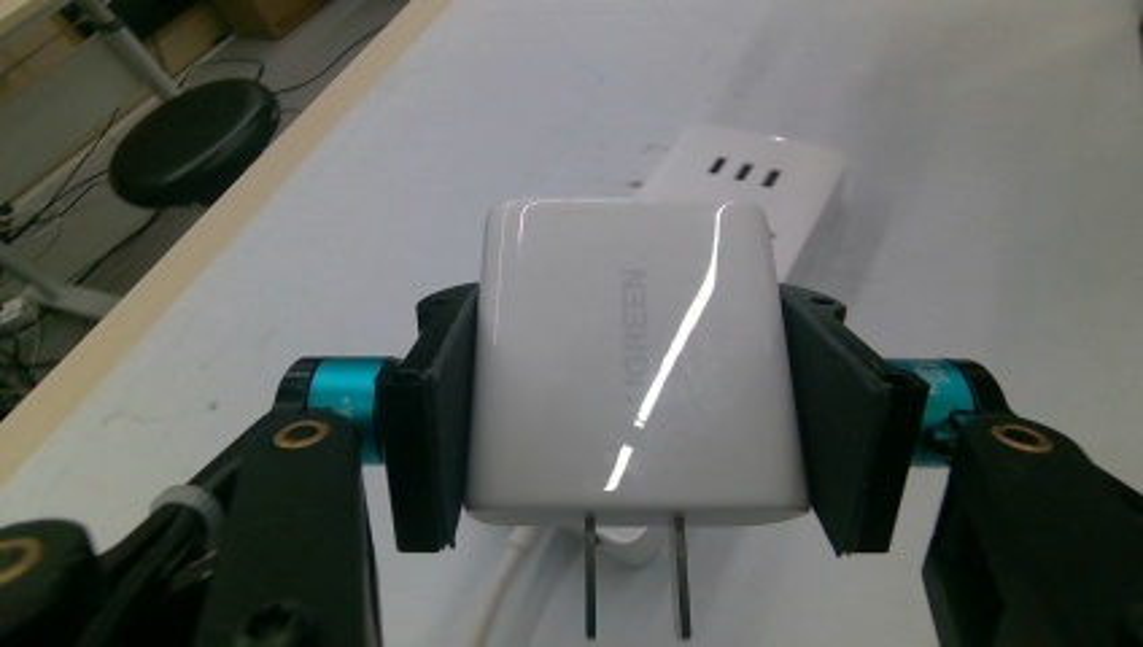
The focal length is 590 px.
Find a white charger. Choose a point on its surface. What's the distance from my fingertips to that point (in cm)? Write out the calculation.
Where the fingertips would meet: at (621, 362), depth ≈ 11.4 cm
White charger: at (637, 424), depth ≈ 7.6 cm
Ahead = object depth - fingertip depth = 7.6 - 11.4 = -3.8 cm
Right of the fingertips ≈ -0.1 cm
Down from the fingertips ≈ 0.6 cm
Total distance = √(ahead² + right² + down²) = √((-3.8)² + (-0.1)² + 0.6²) = 3.8 cm
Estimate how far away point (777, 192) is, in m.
0.278
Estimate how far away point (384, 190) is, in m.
0.398
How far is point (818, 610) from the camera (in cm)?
20.2
